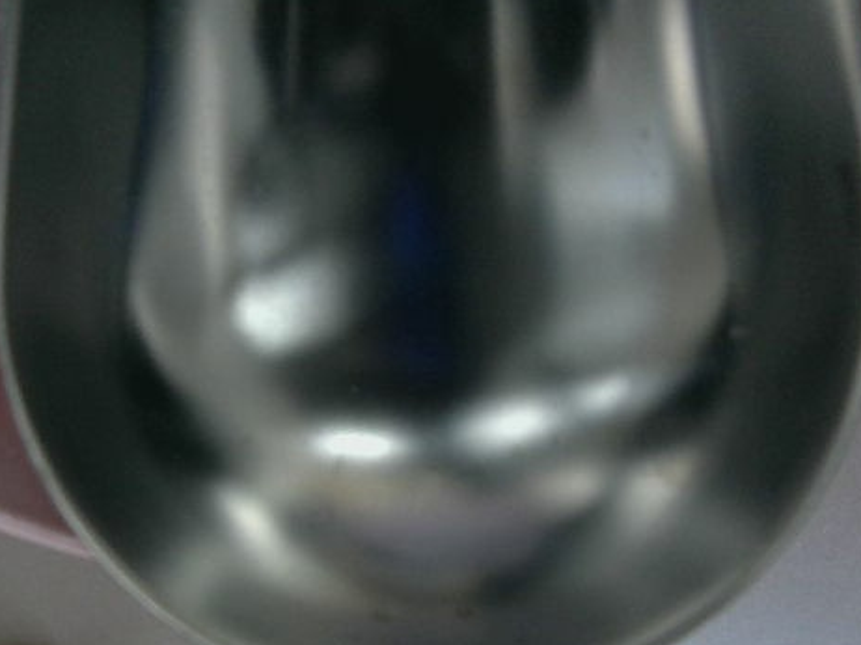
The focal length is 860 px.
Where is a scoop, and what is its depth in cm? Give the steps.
Location: (437, 312)
Edges: (23, 428), (839, 428)
Apparent size = 839 - 23 = 816 px
Real size ≈ 10.2 cm
Distance = focal length × real size / apparent size = 860 × 10.2 / 816 = 10.8 cm
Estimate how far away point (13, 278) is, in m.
0.11
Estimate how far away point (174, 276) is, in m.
0.12
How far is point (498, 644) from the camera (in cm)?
10.5
